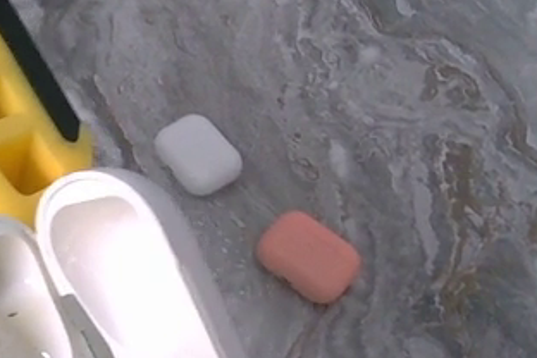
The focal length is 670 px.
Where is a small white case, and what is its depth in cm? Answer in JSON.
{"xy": [198, 154], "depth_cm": 45.1}
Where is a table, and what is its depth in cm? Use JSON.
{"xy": [487, 131], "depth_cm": 49.0}
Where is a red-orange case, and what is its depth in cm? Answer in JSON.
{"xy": [308, 257], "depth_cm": 40.7}
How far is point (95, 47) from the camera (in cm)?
53.3
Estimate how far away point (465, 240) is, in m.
0.438
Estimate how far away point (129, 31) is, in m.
0.544
